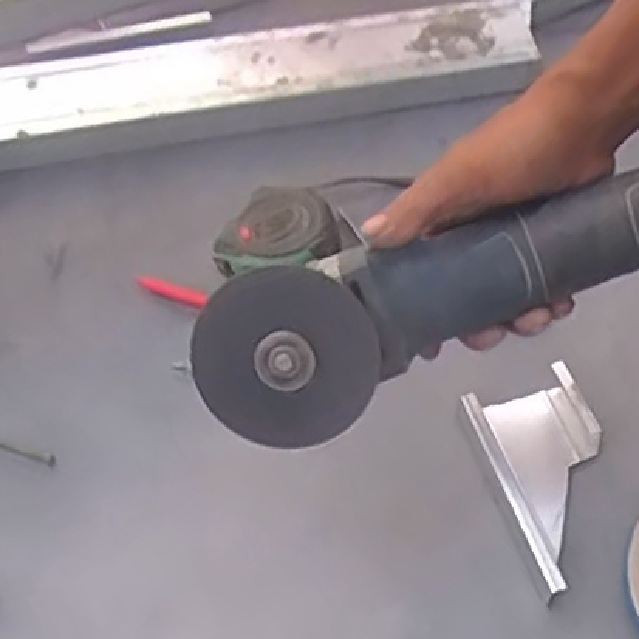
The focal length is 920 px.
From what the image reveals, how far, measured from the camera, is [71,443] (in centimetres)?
64.0

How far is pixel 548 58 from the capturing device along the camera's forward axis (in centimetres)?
79.2

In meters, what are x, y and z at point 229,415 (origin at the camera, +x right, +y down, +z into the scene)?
(-0.043, 0.050, 0.472)

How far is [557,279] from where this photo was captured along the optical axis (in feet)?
1.592

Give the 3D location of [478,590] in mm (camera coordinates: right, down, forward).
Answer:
(96, 164, 536)

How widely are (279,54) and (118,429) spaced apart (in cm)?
34.1

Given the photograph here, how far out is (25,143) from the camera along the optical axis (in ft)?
2.576

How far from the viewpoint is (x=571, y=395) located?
589 mm

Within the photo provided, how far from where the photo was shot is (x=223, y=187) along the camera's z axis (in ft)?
2.621

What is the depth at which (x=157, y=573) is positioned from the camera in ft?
1.940

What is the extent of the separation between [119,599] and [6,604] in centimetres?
6.5

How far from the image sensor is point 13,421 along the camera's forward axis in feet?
2.136

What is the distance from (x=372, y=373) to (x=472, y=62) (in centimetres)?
40.4

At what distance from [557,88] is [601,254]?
0.285ft

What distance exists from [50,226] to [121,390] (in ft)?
0.600

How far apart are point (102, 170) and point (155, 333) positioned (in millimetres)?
176

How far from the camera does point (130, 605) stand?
1.902ft

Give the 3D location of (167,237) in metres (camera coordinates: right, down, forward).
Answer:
(-0.119, -0.063, 0.794)
